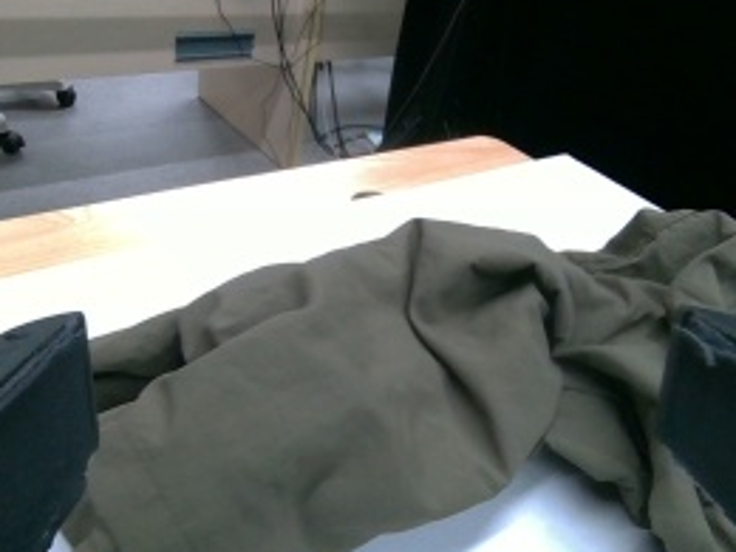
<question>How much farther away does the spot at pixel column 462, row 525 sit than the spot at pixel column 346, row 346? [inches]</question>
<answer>1.8 inches</answer>
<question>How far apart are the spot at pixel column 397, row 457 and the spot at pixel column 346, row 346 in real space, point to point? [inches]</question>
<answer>1.9 inches</answer>
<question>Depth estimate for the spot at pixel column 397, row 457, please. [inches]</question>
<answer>9.4 inches</answer>
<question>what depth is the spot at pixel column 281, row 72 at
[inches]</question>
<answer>65.4 inches</answer>
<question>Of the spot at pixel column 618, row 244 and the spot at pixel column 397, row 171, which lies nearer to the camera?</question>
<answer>The spot at pixel column 618, row 244</answer>
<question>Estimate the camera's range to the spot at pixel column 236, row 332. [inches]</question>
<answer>10.1 inches</answer>
